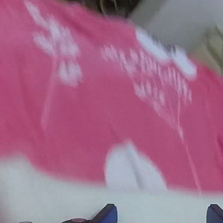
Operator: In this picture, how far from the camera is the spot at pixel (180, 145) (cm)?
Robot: 32.8 centimeters.
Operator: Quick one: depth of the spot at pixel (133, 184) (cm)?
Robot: 23.4 centimeters.
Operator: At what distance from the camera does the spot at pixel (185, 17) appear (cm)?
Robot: 150.2 centimeters.
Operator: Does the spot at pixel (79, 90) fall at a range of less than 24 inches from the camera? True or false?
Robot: True.
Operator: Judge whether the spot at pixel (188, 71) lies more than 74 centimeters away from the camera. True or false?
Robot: False.
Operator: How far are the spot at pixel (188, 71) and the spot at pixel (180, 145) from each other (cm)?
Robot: 27.1 centimeters.
